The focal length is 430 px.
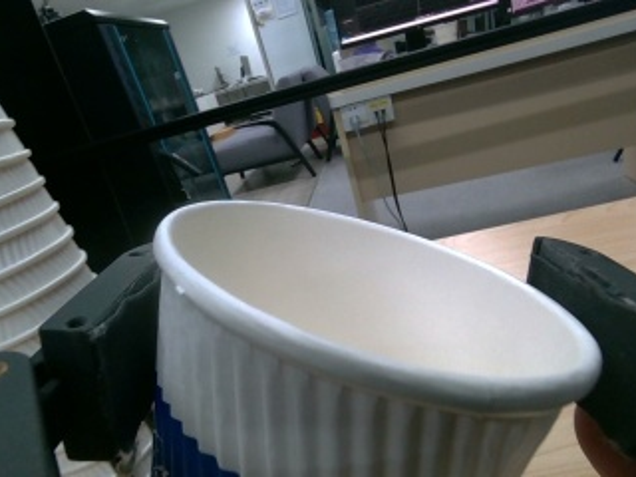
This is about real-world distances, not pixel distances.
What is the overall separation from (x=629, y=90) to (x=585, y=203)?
0.607 metres

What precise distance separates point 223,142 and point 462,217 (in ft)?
6.774

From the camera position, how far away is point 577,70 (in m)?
1.325

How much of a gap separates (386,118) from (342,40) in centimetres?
45.6

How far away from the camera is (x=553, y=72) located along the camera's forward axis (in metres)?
1.333

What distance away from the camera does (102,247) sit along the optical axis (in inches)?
53.34

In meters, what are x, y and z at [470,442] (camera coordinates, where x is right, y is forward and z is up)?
(0.019, 0.053, -0.025)

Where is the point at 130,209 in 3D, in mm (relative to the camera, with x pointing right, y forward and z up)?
(-590, 1355, 91)

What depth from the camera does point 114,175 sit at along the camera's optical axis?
1.296 metres

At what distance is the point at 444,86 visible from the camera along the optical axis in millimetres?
1381

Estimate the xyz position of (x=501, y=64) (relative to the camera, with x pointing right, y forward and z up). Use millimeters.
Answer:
(566, 1324, 537)

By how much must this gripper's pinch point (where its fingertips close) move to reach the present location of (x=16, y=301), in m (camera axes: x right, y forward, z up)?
(-0.149, 0.087, -0.023)

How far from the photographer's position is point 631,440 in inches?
2.67

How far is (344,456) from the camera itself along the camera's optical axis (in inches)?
2.09

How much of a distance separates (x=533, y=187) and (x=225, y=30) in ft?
12.980

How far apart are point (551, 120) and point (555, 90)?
93 millimetres

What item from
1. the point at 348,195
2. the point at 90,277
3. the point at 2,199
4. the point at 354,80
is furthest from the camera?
the point at 348,195

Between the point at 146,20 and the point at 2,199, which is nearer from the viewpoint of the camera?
the point at 2,199

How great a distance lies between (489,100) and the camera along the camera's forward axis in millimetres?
1386

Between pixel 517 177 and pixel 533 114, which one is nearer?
pixel 533 114

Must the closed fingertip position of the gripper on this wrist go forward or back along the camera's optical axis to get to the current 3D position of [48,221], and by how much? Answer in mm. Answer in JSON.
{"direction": "forward", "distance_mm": 103}

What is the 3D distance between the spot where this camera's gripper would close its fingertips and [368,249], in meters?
0.015

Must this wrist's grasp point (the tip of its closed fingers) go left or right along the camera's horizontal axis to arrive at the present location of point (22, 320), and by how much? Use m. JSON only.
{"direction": "left", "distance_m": 0.148}

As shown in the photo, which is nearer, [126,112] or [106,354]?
[106,354]

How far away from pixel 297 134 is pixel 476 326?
11.412ft

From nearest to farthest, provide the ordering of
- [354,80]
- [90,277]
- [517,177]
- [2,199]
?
[2,199], [90,277], [354,80], [517,177]

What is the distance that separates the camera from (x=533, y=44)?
1.288 metres
